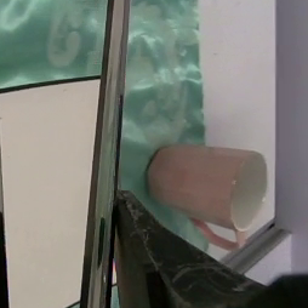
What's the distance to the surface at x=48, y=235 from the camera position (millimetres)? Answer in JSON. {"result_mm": 419}
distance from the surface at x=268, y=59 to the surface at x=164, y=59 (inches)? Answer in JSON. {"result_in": 11.5}
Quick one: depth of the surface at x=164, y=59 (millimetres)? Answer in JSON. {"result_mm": 544}
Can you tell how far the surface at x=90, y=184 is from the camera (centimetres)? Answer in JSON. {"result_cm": 46.3}
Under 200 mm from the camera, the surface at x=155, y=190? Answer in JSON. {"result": false}
